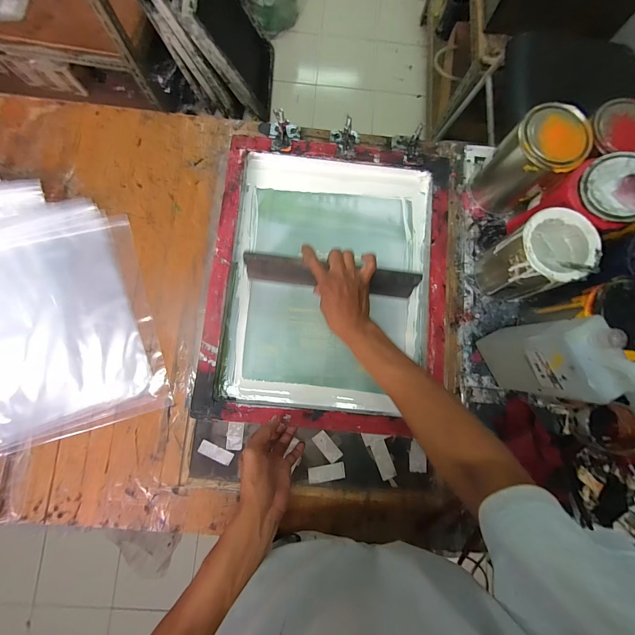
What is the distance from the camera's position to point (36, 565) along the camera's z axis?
44.17 inches

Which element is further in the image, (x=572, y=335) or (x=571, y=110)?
(x=571, y=110)

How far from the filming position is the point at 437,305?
1.706 ft

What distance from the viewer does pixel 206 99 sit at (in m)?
1.329

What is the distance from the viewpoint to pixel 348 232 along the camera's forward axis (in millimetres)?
568

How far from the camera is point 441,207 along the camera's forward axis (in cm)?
54.3

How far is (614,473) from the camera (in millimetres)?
514

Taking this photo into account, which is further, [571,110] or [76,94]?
[76,94]

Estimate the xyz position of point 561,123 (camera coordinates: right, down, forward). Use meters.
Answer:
(0.364, -0.289, 0.445)

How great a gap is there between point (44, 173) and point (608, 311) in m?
0.940

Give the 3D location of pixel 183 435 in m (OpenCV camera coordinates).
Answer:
(-0.227, 0.202, 0.509)

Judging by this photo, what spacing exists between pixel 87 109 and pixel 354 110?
1.218 meters

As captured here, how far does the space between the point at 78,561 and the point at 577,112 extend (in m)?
1.915

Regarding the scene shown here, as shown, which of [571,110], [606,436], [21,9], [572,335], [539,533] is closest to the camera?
[539,533]

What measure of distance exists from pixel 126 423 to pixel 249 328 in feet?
0.859

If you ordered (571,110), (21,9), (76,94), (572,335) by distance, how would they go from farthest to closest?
(76,94)
(21,9)
(571,110)
(572,335)

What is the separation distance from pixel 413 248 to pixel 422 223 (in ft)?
0.168

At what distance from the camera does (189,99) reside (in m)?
1.397

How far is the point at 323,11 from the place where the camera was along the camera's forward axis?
1450 millimetres

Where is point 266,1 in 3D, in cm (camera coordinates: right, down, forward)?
(-22.7, -140.4, 132.5)

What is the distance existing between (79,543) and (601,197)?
1.831 meters

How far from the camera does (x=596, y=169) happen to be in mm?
436

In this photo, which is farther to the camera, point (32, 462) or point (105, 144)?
point (105, 144)
